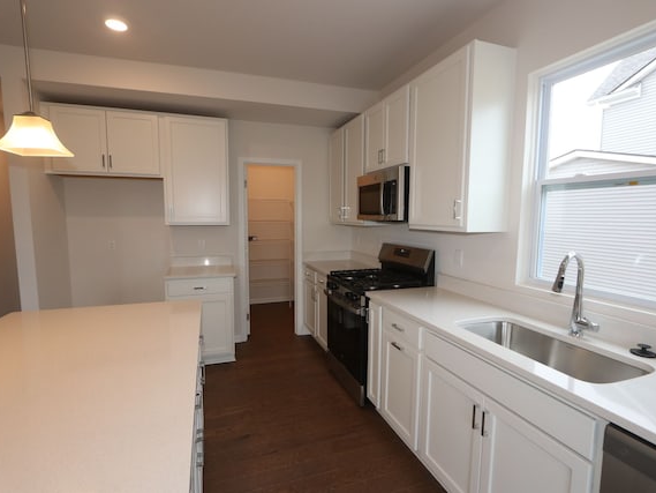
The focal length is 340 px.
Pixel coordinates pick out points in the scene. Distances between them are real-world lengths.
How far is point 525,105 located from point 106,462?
237cm

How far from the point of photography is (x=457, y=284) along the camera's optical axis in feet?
8.10

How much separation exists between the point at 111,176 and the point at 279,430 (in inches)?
107

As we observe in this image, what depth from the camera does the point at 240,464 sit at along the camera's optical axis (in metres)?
2.06

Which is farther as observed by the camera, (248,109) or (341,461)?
(248,109)

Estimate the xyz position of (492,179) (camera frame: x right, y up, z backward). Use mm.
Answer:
(972, 394, -1992)

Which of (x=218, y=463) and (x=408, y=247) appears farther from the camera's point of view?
(x=408, y=247)

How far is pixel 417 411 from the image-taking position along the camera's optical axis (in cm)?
193

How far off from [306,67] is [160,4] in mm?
1211

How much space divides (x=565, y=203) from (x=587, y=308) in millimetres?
563

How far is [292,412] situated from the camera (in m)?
2.58

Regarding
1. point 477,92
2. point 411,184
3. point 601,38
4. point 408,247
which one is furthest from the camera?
point 408,247

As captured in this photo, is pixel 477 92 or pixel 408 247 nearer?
pixel 477 92

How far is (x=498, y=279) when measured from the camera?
2122mm

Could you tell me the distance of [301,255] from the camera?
13.7 ft

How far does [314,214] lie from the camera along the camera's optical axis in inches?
164

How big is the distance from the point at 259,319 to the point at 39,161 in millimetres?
3019

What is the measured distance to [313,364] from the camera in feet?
11.1

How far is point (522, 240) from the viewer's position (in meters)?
1.98

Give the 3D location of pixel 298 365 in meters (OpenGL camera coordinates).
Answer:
(-0.29, -1.17, -3.37)

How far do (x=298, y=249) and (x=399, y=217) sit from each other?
6.23ft

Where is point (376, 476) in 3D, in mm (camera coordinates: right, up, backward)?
(276, -1299, -1932)

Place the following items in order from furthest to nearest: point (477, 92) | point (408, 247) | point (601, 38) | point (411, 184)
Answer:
point (408, 247), point (411, 184), point (477, 92), point (601, 38)
